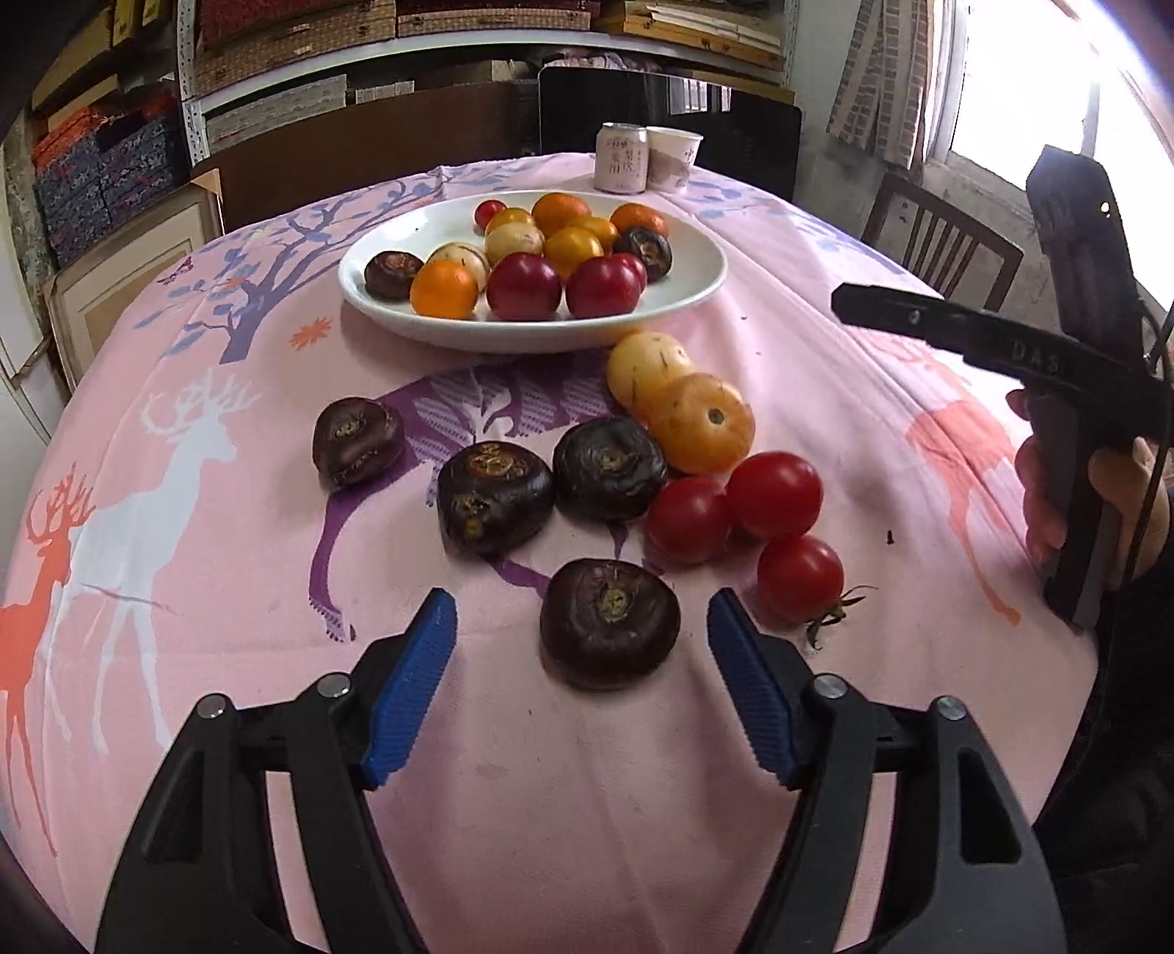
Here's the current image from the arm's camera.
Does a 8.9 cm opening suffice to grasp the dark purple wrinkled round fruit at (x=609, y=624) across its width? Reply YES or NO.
YES
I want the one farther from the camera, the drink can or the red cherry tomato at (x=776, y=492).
The drink can, I'd say.
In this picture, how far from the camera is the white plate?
19.1 cm, roughly.
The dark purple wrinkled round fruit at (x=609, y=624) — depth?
The camera is 12.3 cm from the dark purple wrinkled round fruit at (x=609, y=624).
